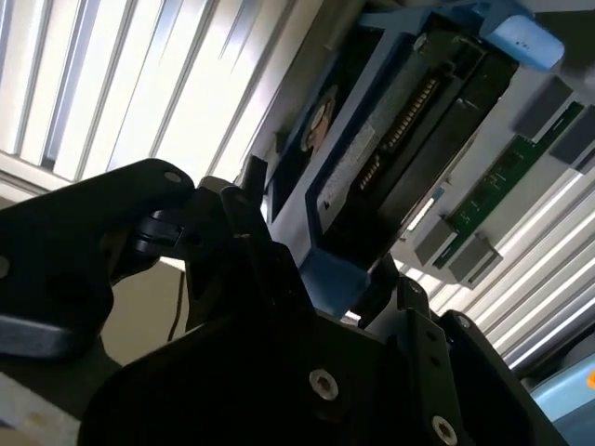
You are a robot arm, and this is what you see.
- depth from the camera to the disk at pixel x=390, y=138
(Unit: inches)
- Roughly 3.8 in from the viewpoint.
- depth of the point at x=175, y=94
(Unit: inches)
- Roughly 9.3 in from the viewpoint.
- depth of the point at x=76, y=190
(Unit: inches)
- Roughly 3.3 in from the viewpoint.
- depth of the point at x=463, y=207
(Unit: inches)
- Roughly 10.4 in from the viewpoint.
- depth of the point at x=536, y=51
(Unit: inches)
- Roughly 2.9 in from the viewpoint.
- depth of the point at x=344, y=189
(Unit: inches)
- Roughly 4.2 in from the viewpoint.
